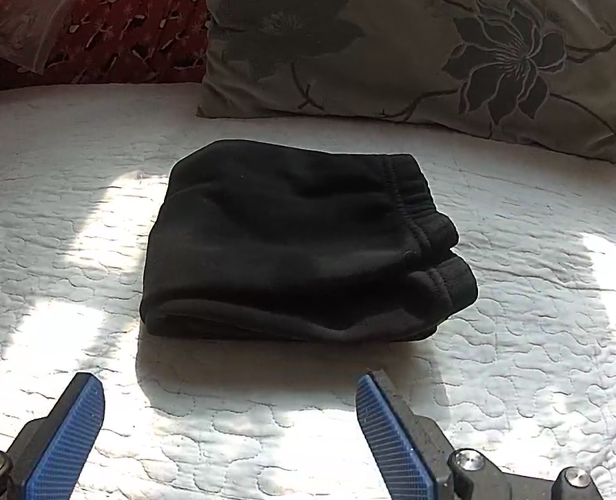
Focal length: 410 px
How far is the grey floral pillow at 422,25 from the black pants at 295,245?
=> Just about 328 mm.
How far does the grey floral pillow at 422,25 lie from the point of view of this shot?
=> It's roughly 403 mm from the lens.
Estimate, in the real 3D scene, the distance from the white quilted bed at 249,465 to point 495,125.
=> Straight line: 462 mm.
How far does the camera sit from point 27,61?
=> 503 mm.
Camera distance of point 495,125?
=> Around 461 mm.
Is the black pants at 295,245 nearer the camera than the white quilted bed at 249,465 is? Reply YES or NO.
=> NO.
